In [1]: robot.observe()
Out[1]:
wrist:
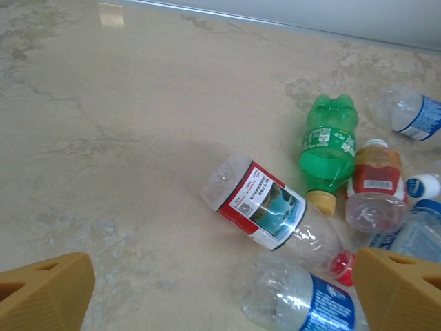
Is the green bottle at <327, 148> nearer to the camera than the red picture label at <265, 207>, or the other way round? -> red picture label
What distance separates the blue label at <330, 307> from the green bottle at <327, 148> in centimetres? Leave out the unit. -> 15.7
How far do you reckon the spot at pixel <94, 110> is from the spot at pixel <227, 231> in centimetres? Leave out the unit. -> 20.9
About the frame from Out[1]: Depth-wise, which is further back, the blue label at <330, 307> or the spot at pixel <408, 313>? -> blue label at <330, 307>
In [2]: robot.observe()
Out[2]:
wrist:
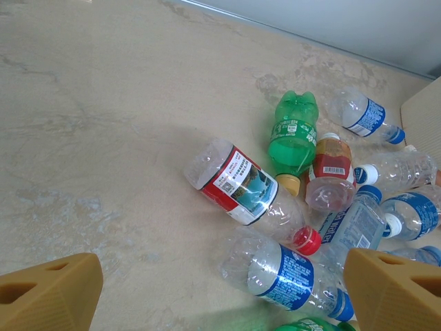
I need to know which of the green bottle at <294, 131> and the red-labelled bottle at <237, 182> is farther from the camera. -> green bottle
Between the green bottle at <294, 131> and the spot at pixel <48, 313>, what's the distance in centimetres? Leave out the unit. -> 31.8
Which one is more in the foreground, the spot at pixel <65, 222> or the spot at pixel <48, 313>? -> spot at pixel <48, 313>
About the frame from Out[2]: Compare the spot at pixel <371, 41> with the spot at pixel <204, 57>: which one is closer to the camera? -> spot at pixel <204, 57>
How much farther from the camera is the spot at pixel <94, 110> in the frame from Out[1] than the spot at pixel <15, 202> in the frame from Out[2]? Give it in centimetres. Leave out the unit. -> 7.7
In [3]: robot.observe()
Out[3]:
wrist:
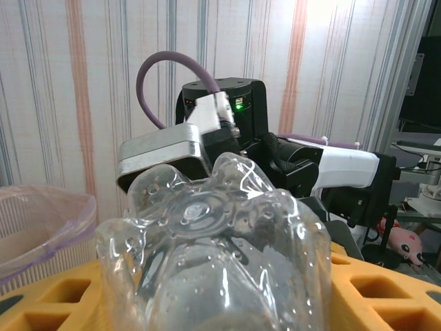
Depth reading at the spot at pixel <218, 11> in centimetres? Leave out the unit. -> 61.6
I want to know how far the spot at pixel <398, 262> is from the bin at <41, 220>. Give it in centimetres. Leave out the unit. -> 101.8
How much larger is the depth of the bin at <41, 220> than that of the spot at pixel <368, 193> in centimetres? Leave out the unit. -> 17.3
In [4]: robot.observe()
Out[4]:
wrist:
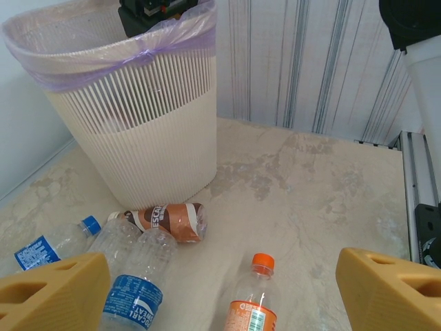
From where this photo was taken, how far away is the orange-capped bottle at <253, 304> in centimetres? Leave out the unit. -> 30.8
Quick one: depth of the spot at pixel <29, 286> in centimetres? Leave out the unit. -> 7.1
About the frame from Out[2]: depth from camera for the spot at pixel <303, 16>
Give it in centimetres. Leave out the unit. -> 61.0
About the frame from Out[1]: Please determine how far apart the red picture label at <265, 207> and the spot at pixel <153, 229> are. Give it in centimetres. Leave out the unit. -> 11.5
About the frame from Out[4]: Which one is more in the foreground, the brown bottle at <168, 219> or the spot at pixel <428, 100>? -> spot at pixel <428, 100>
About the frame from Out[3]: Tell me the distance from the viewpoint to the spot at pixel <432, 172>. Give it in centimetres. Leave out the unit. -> 76.6
